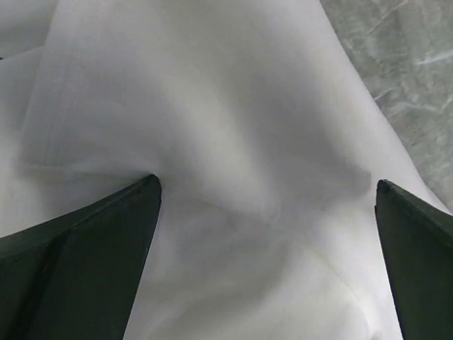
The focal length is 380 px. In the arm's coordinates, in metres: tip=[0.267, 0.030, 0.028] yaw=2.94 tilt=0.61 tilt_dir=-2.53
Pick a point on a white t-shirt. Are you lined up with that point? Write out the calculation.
White t-shirt: at (190, 64)
Where the gripper would land if lowered straight down: (250, 167)
Offset right in the picture ≈ -0.021 m
Offset up in the picture ≈ 0.046 m
Picture right, in the arm's axes = (cos(yaw), sin(yaw)) = (cos(2.94), sin(2.94)) = (-0.980, 0.200)
Picture up, in the arm's axes = (-sin(yaw), cos(yaw)) = (-0.200, -0.980)
Move = offset right × picture right + offset up × picture up = -0.021 × (-0.980, 0.200) + 0.046 × (-0.200, -0.980) = (0.011, -0.049) m
Target = tip + move = (0.267, 0.030) + (0.011, -0.049) = (0.278, -0.019) m
Distance to move = √(0.011² + (-0.049)²) = 0.050 m
Lined up (within 0.02 m)? 0.050 ≥ 0.02, so no
